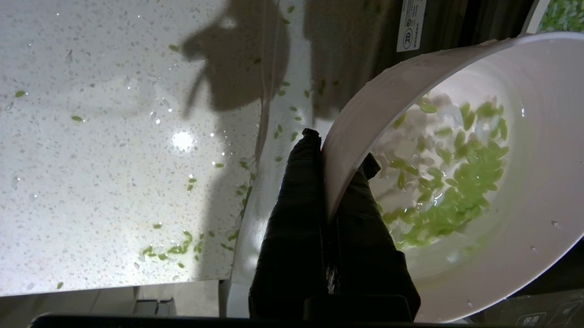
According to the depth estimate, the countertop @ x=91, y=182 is 0.294 meters from the camera.
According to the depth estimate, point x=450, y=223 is 0.161 meters from the camera.
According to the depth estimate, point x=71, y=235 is 0.302 meters from the camera.
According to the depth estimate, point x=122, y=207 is 0.309 meters from the camera.
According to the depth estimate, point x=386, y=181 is 0.156 meters from the camera.
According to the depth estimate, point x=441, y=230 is 0.161 meters from the camera.
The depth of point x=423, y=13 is 0.213 meters.
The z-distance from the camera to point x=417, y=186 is 0.157 meters.
